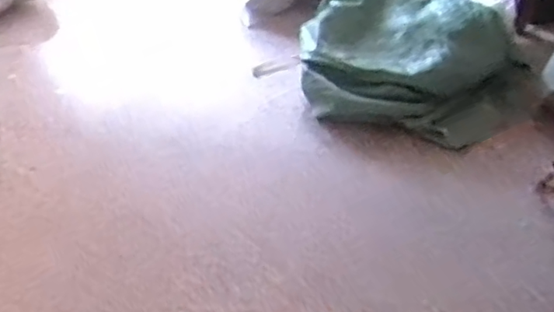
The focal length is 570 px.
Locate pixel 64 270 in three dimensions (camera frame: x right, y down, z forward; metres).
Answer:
(-0.469, 0.252, 1.262)

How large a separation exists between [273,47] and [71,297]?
0.96m

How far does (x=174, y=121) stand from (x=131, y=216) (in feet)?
1.04

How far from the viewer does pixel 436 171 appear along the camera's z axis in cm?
141.0

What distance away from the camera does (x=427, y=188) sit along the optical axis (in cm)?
142.9

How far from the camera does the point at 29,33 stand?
2.08m

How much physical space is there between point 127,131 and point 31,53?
58.6 cm

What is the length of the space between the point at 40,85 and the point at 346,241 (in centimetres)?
112.4

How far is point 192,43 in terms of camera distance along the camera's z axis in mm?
2207

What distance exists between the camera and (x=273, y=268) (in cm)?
123.2

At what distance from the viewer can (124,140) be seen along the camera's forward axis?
1.54 meters

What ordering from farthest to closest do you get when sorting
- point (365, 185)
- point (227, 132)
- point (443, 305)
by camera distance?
point (227, 132) → point (365, 185) → point (443, 305)

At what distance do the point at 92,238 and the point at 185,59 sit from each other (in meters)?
1.00

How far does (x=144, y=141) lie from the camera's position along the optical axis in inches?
60.60

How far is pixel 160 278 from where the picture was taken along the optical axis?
4.051 feet

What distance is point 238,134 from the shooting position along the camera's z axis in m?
1.56

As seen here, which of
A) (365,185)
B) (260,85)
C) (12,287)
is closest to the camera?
(12,287)

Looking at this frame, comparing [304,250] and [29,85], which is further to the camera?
[29,85]

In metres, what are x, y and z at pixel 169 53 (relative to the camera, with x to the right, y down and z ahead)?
(-0.430, -0.411, 2.257)

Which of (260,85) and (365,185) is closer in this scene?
(365,185)

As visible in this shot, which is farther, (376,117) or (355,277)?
(376,117)

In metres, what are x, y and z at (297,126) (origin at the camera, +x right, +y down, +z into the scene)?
(0.057, -0.082, 1.567)

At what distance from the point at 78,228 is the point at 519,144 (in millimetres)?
1053
